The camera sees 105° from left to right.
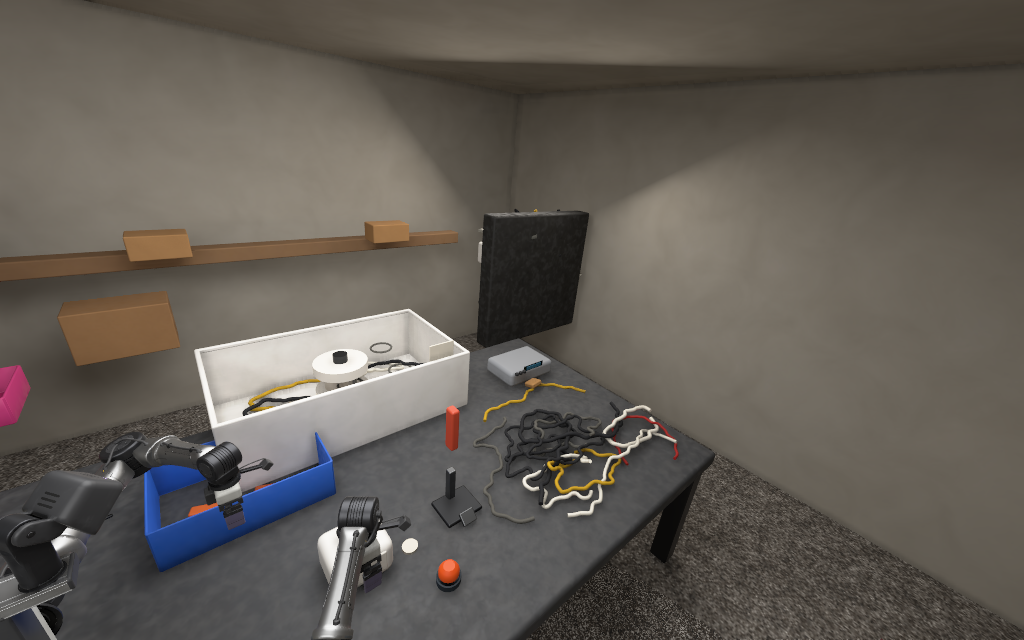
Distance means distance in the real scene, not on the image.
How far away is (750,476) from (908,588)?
930 millimetres

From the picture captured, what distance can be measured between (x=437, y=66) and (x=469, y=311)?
2492mm

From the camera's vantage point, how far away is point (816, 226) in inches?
95.33

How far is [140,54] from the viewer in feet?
7.659

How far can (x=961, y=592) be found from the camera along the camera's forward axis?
224.2 centimetres

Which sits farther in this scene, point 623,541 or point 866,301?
point 866,301

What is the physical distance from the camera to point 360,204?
3.452 meters

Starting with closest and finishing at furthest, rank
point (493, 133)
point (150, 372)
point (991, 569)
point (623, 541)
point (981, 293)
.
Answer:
point (623, 541), point (981, 293), point (991, 569), point (150, 372), point (493, 133)

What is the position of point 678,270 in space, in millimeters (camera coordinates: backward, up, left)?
(-3145, 396, -1332)

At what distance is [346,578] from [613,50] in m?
2.568

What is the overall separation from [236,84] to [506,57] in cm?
183.1

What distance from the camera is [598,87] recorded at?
3289mm

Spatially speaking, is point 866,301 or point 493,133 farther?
point 493,133

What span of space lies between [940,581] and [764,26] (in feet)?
10.432

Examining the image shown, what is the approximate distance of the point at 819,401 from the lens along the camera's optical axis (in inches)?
101.85

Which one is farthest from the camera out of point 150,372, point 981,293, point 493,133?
point 493,133

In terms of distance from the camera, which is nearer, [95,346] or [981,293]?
[981,293]

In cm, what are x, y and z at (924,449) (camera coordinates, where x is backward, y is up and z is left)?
(-224.4, -73.9, -235.4)

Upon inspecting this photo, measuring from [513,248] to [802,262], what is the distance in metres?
1.949

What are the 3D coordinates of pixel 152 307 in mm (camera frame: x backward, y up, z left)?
(-2294, 73, 2097)

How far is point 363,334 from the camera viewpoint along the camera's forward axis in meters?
2.410

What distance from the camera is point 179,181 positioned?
2.641m

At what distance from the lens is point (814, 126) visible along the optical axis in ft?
7.666
